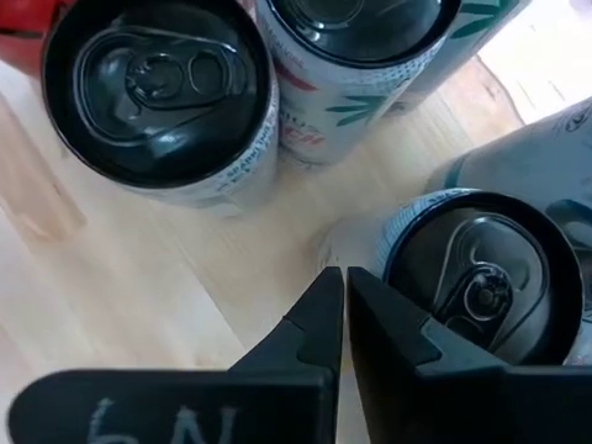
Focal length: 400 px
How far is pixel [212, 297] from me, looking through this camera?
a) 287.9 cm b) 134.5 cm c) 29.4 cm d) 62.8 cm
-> c
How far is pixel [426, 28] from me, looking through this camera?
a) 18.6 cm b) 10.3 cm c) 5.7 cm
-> b
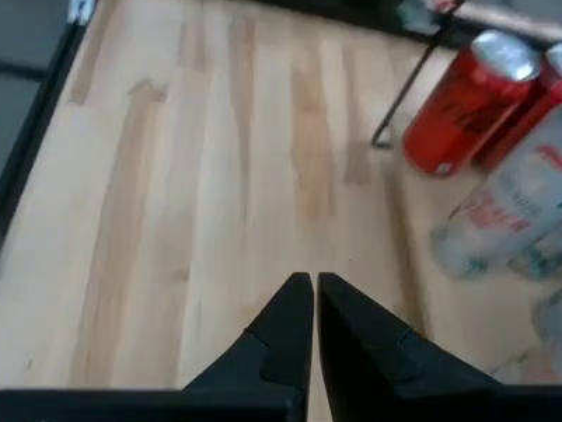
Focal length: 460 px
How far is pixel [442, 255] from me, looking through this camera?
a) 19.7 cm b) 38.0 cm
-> b
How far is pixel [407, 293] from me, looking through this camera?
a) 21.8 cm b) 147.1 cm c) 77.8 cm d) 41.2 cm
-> d
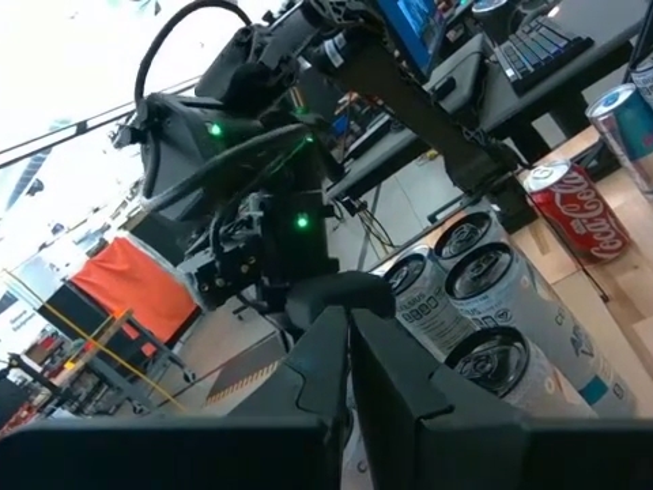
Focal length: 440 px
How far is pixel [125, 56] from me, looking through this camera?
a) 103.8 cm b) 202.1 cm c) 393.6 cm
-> c
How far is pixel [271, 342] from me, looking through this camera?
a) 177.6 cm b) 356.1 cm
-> b
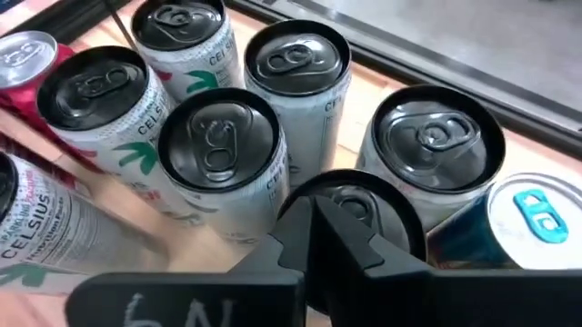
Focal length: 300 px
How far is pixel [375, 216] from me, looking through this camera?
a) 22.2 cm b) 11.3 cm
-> b
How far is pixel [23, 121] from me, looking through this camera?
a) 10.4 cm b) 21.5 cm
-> b
